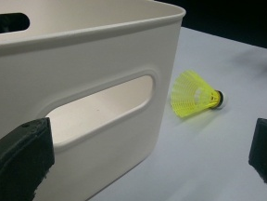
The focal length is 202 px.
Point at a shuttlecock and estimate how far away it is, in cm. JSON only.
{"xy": [195, 93], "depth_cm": 29.2}
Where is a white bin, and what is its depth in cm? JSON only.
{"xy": [52, 93], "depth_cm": 10.4}
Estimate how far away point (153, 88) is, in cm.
16.7
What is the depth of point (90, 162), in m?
0.15
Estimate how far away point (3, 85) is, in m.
0.09
